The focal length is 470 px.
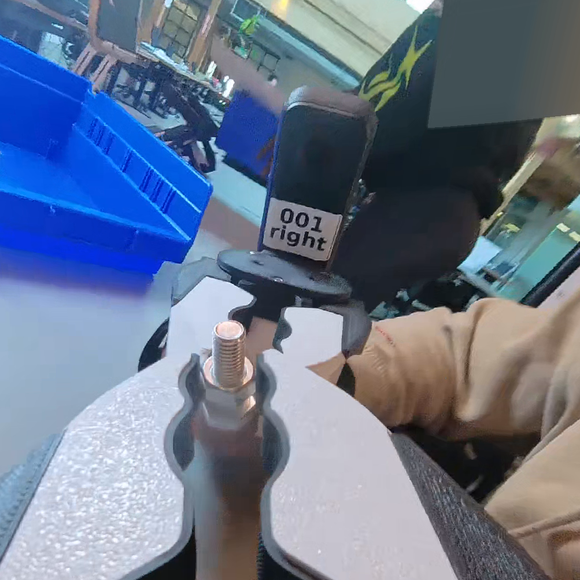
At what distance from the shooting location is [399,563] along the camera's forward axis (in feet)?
0.213

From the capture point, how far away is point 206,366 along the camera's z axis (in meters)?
0.140

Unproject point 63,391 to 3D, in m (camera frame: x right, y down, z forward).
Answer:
(-0.134, 0.061, 0.251)

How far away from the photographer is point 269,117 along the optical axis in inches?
88.94

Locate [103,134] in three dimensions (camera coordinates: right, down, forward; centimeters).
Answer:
(-22.4, -17.1, 56.9)

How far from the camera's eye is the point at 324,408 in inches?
3.98

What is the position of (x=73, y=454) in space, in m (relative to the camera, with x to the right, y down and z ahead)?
(-0.042, 0.032, 0.079)

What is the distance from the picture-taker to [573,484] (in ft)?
0.995

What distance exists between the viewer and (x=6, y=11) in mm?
2931

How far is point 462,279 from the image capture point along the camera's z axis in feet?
12.119

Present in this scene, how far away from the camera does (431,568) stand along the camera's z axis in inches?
2.54

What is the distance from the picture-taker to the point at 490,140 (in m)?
0.926
